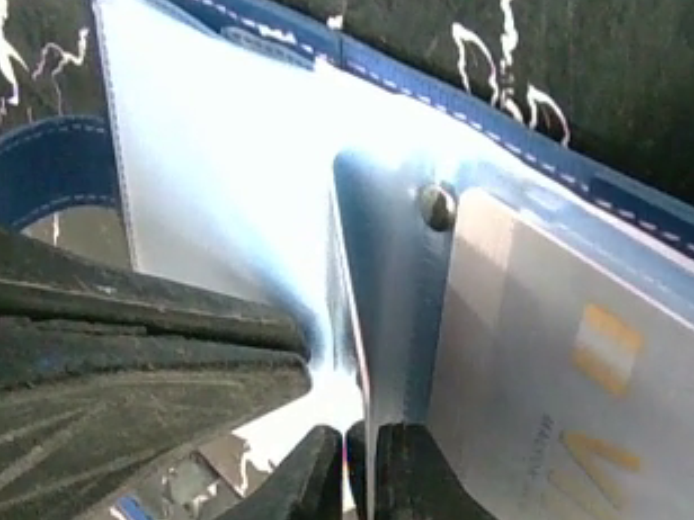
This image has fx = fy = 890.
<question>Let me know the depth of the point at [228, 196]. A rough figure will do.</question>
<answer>Roughly 6 in</answer>
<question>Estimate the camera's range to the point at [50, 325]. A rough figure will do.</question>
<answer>Roughly 5 in</answer>
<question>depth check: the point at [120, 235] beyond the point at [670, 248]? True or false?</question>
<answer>True</answer>
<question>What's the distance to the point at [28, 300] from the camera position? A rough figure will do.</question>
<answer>Roughly 5 in</answer>
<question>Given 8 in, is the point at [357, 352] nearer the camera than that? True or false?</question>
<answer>True</answer>
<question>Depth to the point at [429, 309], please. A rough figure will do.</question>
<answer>Roughly 5 in</answer>
